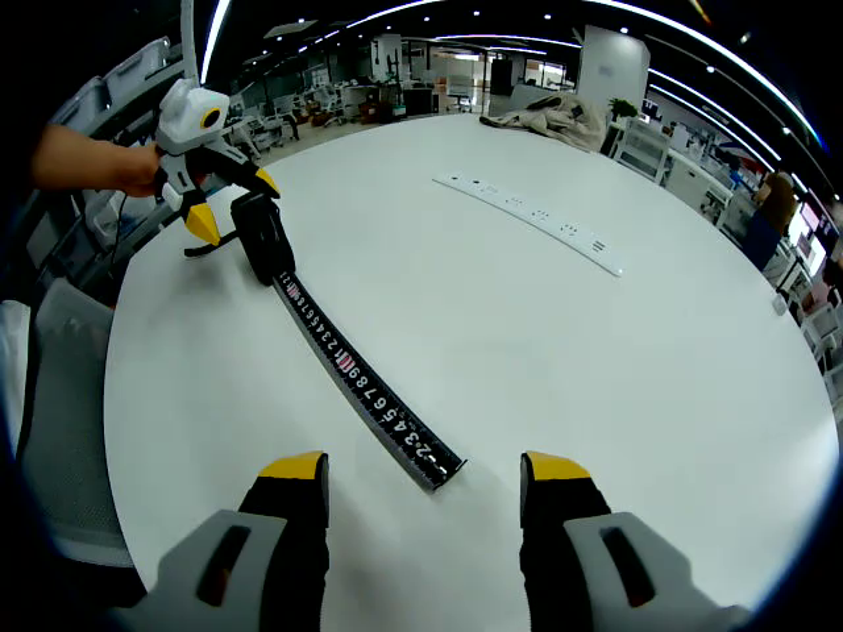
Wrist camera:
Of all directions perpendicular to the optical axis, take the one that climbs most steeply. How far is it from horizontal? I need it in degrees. 39 deg
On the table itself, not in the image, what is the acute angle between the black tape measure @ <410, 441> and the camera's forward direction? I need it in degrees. 40 deg
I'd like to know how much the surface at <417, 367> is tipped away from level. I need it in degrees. 0 deg
